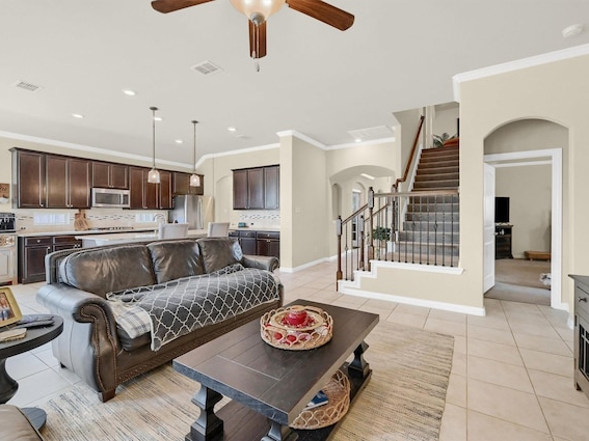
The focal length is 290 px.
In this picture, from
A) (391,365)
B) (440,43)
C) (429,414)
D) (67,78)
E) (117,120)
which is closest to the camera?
(429,414)

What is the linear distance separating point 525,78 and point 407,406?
3.66 meters

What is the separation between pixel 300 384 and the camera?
134cm

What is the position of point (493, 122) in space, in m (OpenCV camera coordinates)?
(2.37, -1.16, 3.43)

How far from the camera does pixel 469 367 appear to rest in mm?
2367

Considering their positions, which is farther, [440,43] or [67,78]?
[67,78]

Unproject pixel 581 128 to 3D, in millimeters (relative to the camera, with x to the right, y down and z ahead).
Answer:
(2976, -958, 2988)

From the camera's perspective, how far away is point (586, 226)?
2.98 meters

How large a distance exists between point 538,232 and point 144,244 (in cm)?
896

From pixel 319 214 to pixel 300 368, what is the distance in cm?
560

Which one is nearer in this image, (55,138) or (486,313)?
(486,313)

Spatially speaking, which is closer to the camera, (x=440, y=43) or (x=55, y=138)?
(x=440, y=43)

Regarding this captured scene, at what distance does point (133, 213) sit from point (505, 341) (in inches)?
308

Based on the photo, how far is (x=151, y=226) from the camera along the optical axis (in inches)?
300

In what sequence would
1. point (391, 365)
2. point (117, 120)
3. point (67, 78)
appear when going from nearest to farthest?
1. point (391, 365)
2. point (67, 78)
3. point (117, 120)

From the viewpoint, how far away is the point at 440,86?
389cm

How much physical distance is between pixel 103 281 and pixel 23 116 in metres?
4.22

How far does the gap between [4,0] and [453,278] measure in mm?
5121

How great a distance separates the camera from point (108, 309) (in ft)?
6.57

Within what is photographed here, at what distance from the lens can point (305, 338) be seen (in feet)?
5.48

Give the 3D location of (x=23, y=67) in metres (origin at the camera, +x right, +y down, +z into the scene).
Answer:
(-3.04, -1.71, 3.26)

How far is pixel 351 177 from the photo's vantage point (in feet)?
26.9

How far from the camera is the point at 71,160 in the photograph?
6.01 m
